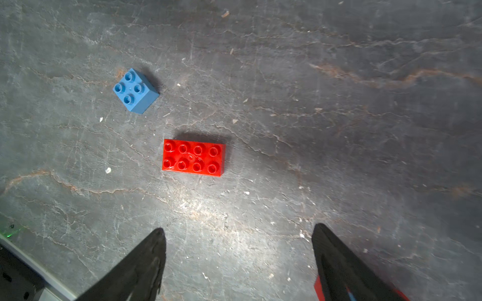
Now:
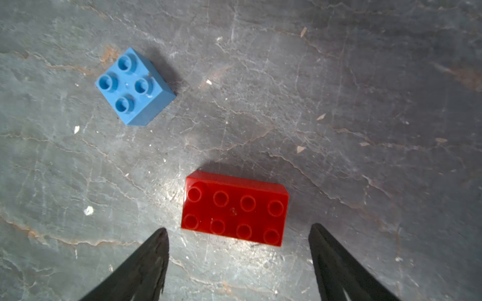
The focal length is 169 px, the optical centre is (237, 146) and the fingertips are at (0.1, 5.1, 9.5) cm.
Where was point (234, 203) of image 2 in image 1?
[190, 151]
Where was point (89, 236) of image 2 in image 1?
[108, 187]
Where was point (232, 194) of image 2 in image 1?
[189, 145]
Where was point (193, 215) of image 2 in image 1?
[168, 160]
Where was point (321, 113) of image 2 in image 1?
[245, 98]
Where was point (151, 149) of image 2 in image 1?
[146, 128]
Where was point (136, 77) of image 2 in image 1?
[135, 84]
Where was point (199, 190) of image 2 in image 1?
[170, 145]
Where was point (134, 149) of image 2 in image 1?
[135, 129]
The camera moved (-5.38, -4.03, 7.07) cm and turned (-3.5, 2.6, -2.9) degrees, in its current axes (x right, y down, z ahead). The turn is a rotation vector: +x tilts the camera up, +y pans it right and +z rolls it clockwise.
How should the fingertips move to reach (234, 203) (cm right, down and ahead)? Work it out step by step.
Same point in image 1: (190, 151)
Lens distortion: small
Corrected for the turn = (190, 151) rotated by (3.5, -2.6, 2.9) degrees = (182, 138)
Shift in y = 138 - 203 = -65 px
Pixels from centre = 138 - 146 = -8 px
Depth = (focal length × move down - pixels from centre × move ahead) / shift = (169 × (-4.03) - (-8) × 7.07) / (-65) = (-681.07 - (-56.56)) / (-65) = -624.51 / (-65) = 9.6 cm
Right of the camera ≈ -0.2 cm
Down from the camera ≈ 3.0 cm
From the fingertips = (right, down, depth) - fingertips = (-0.2, 3.0, 9.6) - (0.1, 5.1, 9.5) = (-0.3, -2.1, 0.1) cm
Between the fingers? maybe
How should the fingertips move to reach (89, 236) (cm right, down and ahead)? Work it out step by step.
Same point in image 1: (108, 187)
Lens distortion: small
Corrected for the turn = (108, 187) rotated by (3.5, -2.6, 2.9) degrees = (95, 171)
Shift in y = 171 - 236 = -65 px
Pixels from centre = 171 - 146 = 25 px
Depth = (focal length × move down - pixels from centre × move ahead) / shift = (169 × (-4.03) - 25 × 7.07) / (-65) = (-681.07 - 176.75) / (-65) = -857.82 / (-65) = 13.2 cm
Right of the camera ≈ -11.6 cm
Down from the camera ≈ 6.6 cm
From the fingertips = (right, down, depth) - fingertips = (-11.6, 6.6, 13.2) - (0.1, 5.1, 9.5) = (-11.7, 1.5, 3.7) cm
Between the fingers? no
